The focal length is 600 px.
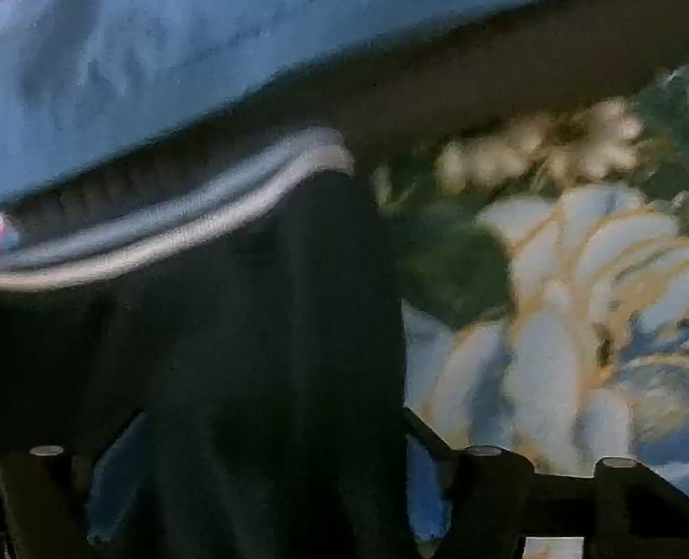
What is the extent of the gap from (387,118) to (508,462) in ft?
0.875

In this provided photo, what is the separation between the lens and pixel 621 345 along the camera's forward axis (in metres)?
0.288

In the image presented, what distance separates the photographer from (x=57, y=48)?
29.2cm

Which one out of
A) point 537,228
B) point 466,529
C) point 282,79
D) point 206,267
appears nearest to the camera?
point 466,529

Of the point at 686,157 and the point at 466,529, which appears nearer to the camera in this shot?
the point at 466,529

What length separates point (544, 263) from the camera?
0.315 meters

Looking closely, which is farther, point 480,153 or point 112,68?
point 480,153

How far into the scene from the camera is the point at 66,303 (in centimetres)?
20.0

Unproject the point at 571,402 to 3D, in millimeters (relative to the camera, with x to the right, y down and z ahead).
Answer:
(113, 60, 286)

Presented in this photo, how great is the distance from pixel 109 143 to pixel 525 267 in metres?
0.222

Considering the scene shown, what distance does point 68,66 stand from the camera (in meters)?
0.289

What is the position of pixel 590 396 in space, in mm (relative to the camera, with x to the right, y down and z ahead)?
(123, 57, 285)

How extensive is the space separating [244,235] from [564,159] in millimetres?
219

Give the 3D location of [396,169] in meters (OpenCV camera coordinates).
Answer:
(0.031, -0.065, 0.360)

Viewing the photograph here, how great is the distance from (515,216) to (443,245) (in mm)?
43

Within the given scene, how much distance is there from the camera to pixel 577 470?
27.3 centimetres

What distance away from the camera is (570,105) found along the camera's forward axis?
1.111 ft

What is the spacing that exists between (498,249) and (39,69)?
10.50 inches

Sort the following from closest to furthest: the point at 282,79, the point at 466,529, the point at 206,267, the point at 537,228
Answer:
the point at 466,529, the point at 206,267, the point at 282,79, the point at 537,228

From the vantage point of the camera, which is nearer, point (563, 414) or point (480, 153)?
point (563, 414)

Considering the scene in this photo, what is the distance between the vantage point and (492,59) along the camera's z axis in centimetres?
30.4

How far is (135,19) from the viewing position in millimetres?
285

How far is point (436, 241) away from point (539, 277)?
60mm
